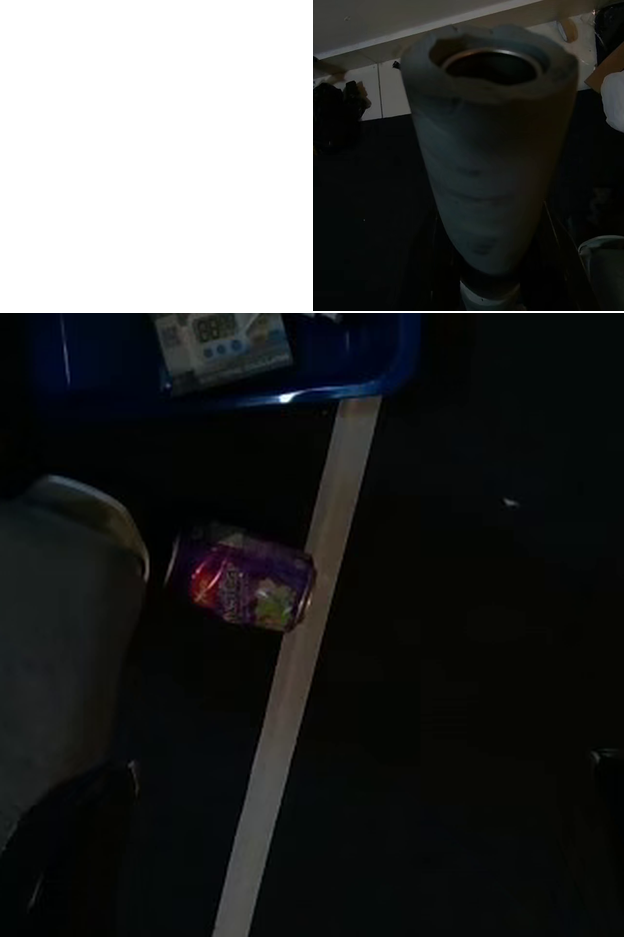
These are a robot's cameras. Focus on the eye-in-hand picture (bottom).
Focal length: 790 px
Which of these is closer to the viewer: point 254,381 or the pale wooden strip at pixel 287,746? Of point 254,381 and the pale wooden strip at pixel 287,746, the one in front from the camera's view is point 254,381.
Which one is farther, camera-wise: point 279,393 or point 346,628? As for point 279,393 and point 346,628, the farther away is point 346,628.
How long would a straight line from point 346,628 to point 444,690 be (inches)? Measured in 3D, the distance from point 346,628 to point 444,690 is 3.9 inches.
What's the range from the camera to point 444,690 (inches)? The distance between the camera and point 444,690 comes out to 25.2 inches.
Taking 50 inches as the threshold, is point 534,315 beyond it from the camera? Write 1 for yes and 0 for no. 0
